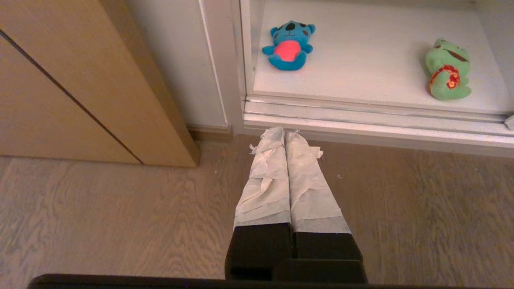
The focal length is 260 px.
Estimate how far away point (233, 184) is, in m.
0.725
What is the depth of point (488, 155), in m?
0.762
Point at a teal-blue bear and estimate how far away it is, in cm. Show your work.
Location: (288, 45)
Opposite edges: (283, 69), (292, 20)
Size in pixels = √((292 − 283)² + (69 − 20)²) = 50 px
Physical size ≈ 15.2 cm
Depth = focal length × physical size / size in pixels = 260 × 15.2 / 50 = 79.0 cm
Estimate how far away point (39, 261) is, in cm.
63.8
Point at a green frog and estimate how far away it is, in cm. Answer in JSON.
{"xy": [446, 68], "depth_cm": 70.8}
